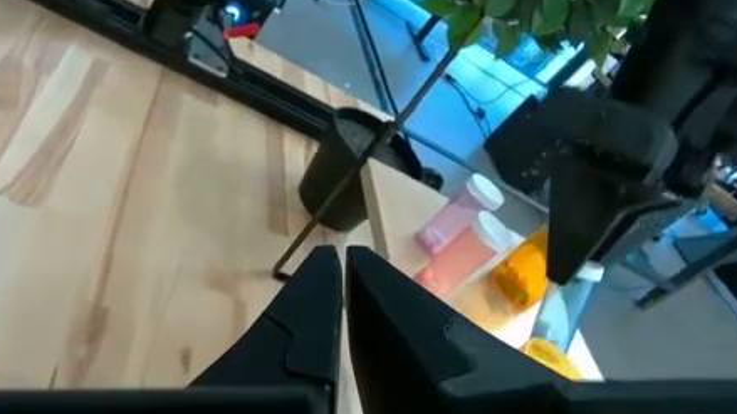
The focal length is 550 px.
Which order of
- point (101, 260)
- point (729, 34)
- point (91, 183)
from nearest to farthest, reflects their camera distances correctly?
point (729, 34) < point (101, 260) < point (91, 183)

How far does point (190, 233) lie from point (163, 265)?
0.048 m

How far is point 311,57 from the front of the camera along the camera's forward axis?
10.202 ft

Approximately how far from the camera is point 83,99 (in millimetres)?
489

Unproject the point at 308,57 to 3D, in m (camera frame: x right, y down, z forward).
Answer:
(-0.354, -0.864, 3.092)

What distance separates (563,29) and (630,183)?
185 mm

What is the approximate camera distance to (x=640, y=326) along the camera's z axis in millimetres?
3405

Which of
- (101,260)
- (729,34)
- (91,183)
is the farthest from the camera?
(91,183)

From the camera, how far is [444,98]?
417.5 cm

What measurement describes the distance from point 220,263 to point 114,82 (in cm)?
23.6

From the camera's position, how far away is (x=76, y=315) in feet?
1.139

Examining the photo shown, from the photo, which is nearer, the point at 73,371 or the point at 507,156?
the point at 73,371

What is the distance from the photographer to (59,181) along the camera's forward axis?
409mm

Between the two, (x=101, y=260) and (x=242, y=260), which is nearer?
(x=101, y=260)

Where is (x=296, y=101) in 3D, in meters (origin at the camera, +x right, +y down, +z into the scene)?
(-0.098, -0.142, 0.721)

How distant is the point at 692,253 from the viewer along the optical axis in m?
3.886

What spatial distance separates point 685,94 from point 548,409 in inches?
11.72

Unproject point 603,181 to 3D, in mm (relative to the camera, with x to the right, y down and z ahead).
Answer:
(122, -14, 302)

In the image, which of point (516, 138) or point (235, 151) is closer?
point (235, 151)

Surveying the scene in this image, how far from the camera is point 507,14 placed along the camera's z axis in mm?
413

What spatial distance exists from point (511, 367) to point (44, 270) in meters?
0.375

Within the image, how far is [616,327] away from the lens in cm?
317.1

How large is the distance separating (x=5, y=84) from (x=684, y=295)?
4714mm
